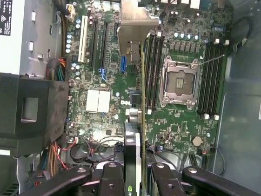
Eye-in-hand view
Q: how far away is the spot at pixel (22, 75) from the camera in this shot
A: 21.3 cm.
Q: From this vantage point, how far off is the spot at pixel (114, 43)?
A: 35.6 cm.
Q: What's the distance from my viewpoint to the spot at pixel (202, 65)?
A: 37.0 cm.
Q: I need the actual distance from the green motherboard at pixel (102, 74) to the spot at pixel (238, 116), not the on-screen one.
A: 25.6 cm.
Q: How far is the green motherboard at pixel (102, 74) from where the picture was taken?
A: 34.8 cm.
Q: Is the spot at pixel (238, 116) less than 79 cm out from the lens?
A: Yes.
